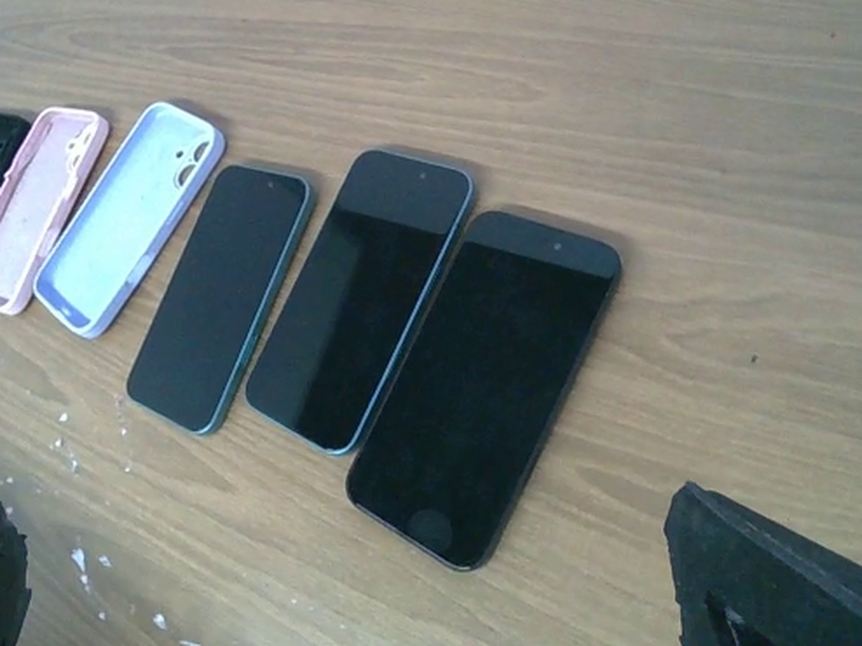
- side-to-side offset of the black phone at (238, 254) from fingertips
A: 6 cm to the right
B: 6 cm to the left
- B
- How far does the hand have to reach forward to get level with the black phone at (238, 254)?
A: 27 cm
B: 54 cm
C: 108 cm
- A
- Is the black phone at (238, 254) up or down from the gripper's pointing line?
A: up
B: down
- B
